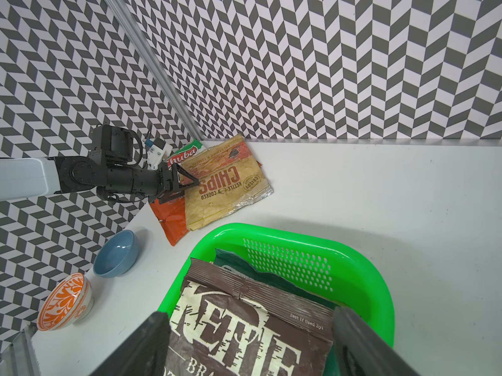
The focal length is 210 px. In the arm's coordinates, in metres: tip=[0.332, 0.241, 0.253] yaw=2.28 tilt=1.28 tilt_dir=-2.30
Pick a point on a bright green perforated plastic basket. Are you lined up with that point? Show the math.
Bright green perforated plastic basket: pixel (317, 263)
Where the gripper would land if lowered straight down: (299, 368)
Gap right in the image ~ 0.039 m
Gap up in the image ~ 0.105 m
Image right, in the arm's axes = (cos(yaw), sin(yaw)) = (cos(2.28), sin(2.28)) = (-0.651, 0.759)
Image up, in the arm's axes = (-sin(yaw), cos(yaw)) = (-0.759, -0.651)
Move = gap right * image right + gap up * image up = 0.039 * (-0.651, 0.759) + 0.105 * (-0.759, -0.651) = (-0.105, -0.039) m
Target = tip + move = (0.332, 0.241) + (-0.105, -0.039) = (0.227, 0.202) m
Distance to move = sqrt((-0.105)**2 + (-0.039)**2) = 0.112 m
Lined up (within 0.02 m)? 0.112 >= 0.02, so no
